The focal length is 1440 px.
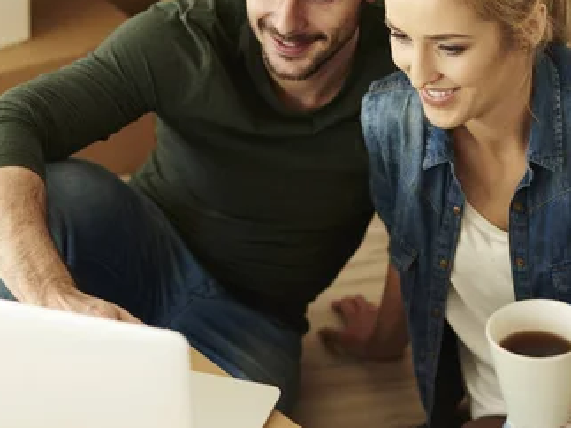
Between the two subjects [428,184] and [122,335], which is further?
[428,184]

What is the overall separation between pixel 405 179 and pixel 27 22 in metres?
1.07

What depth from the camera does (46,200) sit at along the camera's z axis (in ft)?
5.17

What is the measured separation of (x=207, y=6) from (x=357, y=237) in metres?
0.39

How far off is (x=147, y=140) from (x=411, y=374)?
0.71 m

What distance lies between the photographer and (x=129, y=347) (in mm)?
1135

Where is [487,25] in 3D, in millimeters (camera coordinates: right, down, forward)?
(195, -182, 1402)

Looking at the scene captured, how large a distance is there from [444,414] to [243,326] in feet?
0.95

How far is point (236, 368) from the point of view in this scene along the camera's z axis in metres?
1.86

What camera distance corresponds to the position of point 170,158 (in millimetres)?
1897

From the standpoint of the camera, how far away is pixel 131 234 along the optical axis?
1831mm

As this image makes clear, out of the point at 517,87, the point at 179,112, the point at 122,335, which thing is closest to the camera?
the point at 122,335

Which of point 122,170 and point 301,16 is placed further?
point 122,170

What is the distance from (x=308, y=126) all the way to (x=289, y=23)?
168 millimetres

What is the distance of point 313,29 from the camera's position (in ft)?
5.47

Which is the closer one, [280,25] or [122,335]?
[122,335]

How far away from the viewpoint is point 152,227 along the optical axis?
6.19 ft

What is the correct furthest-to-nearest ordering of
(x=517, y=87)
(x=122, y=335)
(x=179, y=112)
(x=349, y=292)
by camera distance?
(x=349, y=292) → (x=179, y=112) → (x=517, y=87) → (x=122, y=335)

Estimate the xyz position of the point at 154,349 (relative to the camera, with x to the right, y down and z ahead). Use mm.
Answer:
(-102, 106, 1130)

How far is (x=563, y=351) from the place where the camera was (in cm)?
121

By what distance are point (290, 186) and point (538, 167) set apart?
0.40 m

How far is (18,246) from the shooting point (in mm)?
1469

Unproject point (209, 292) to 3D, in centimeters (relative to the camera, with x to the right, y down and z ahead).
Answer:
(-10, 10, 192)
